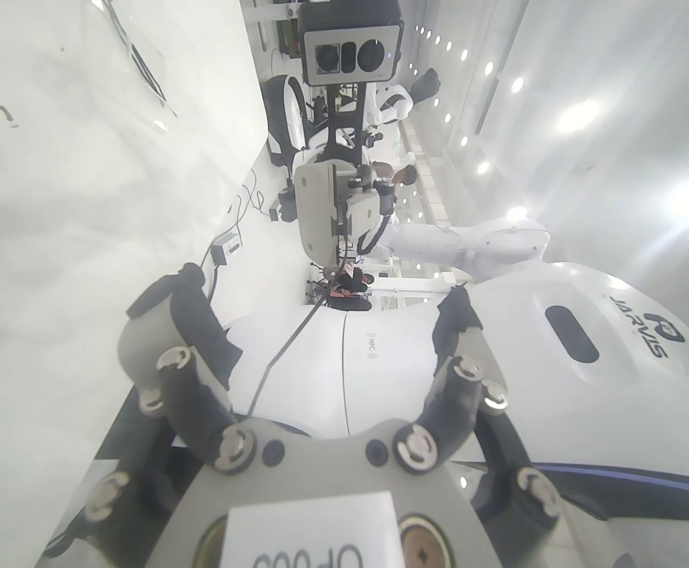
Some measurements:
From the look of it, the surface at (580, 87) is 3.21 metres from the camera.
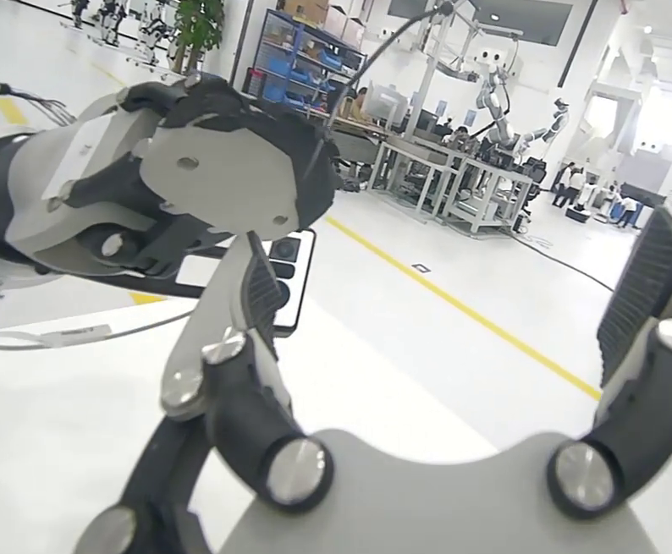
From the look of it, the surface at (502, 344) is 2.14 metres from the camera.
